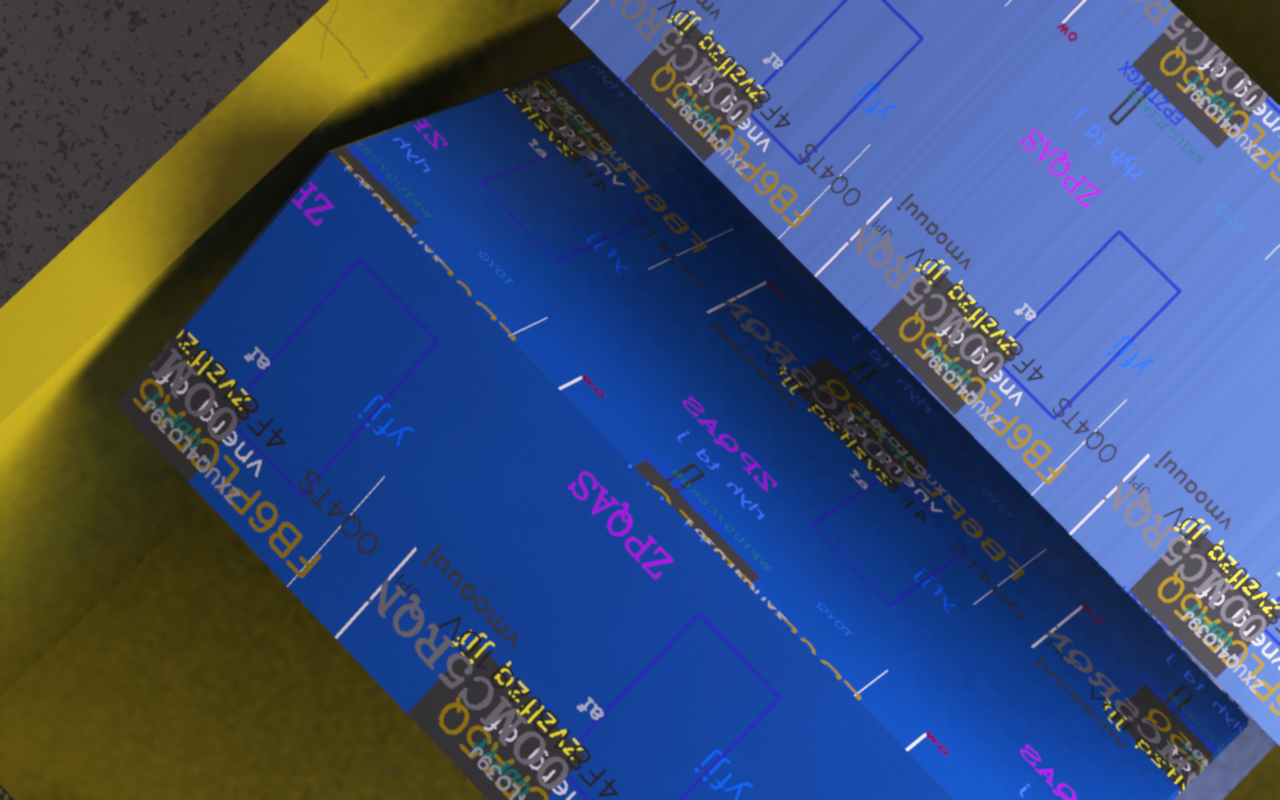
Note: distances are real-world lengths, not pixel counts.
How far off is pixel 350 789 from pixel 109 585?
6.4 cm

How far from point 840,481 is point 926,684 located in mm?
45

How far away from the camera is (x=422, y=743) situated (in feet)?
3.07

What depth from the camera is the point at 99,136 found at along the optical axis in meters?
0.95

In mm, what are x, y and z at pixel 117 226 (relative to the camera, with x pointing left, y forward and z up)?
(83, 728, 28)

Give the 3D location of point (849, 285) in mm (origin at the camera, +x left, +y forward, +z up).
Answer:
(-31, 688, 17)

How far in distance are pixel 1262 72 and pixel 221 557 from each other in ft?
0.81

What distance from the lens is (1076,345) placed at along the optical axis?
0.68 meters

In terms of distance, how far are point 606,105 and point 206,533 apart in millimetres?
194

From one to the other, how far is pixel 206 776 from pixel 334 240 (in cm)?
25.0

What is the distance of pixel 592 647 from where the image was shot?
2.317 feet

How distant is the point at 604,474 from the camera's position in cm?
69.9

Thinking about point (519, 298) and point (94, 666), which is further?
point (94, 666)

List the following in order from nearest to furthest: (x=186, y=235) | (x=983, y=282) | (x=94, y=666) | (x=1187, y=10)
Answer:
1. (x=983, y=282)
2. (x=186, y=235)
3. (x=1187, y=10)
4. (x=94, y=666)

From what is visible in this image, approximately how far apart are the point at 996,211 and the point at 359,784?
293mm

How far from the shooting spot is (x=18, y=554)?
82.6cm

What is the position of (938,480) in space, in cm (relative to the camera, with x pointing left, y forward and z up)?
(-5.0, 76.3, -1.3)

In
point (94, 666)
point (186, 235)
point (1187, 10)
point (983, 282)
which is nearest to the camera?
point (983, 282)

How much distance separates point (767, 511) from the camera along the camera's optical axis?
0.71 metres

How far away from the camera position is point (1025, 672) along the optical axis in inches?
28.86

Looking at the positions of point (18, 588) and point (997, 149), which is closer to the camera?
point (997, 149)

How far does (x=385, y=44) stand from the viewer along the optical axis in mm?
732
